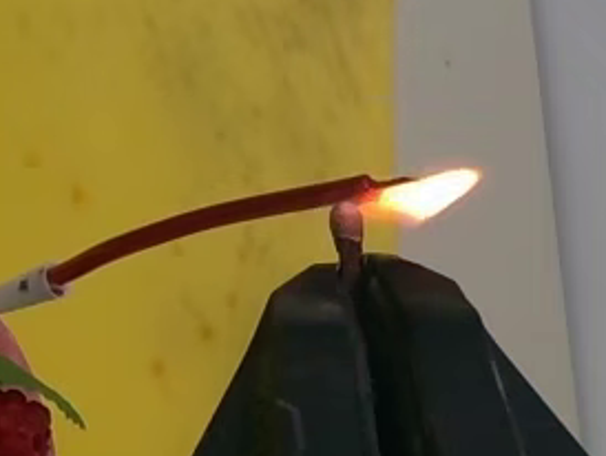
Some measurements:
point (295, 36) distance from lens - 39 centimetres.
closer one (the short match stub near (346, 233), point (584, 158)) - The short match stub near (346, 233).
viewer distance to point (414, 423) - 7 centimetres.
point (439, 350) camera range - 7 centimetres.
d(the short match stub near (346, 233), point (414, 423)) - 4 centimetres.
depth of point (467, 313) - 8 centimetres.
